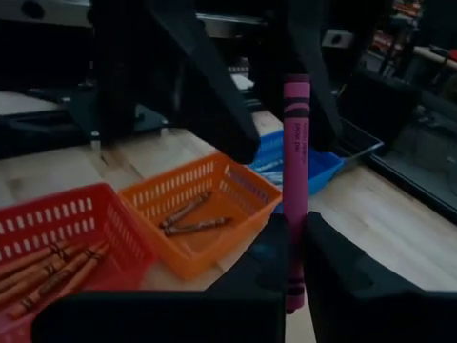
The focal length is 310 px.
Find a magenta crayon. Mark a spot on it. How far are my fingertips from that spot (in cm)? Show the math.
Where the fingertips would meet: at (294, 225), depth ≈ 10.9 cm
Magenta crayon: at (297, 87), depth ≈ 9.6 cm
Forward = object depth - fingertip depth = 9.6 - 10.9 = -1.3 cm
Right of the fingertips ≈ 0.0 cm
Down from the fingertips ≈ -4.5 cm
Total distance = sqrt(forward^2 + right^2 + down^2) = sqrt((-1.3)^2 + 0.0^2 + (-4.5)^2) = 4.7 cm
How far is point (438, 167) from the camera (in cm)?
271.5
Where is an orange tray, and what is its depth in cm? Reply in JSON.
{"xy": [245, 199], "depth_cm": 40.0}
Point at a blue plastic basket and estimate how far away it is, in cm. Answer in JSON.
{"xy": [325, 162], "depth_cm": 49.0}
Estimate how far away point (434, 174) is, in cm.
257.7
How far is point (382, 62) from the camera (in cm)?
300.1
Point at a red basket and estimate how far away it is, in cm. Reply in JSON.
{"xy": [80, 215], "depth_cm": 30.4}
